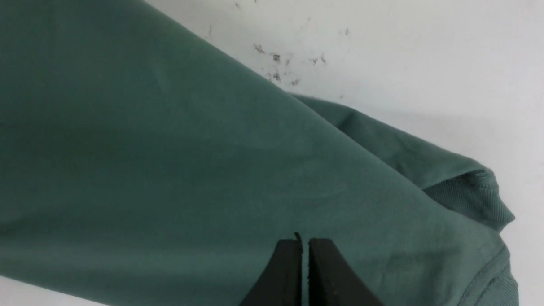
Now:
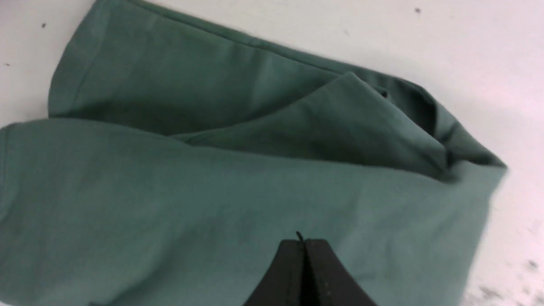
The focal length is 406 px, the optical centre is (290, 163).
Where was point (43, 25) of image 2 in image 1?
out of view
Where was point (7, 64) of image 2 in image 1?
out of view
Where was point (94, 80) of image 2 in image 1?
out of view
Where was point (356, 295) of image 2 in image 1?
on the gripper
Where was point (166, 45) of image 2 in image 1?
out of view
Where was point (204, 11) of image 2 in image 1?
out of view
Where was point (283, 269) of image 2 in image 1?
on the gripper
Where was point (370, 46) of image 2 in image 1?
out of view
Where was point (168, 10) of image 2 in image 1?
out of view
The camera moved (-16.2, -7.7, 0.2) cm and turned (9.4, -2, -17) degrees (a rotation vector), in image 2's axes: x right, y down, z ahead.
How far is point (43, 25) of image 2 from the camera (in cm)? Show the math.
Match in image 1: out of view, so can't triangulate
Depth: about 34.8 cm
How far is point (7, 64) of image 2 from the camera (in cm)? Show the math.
Match in image 1: out of view, so can't triangulate
Depth: about 35.6 cm
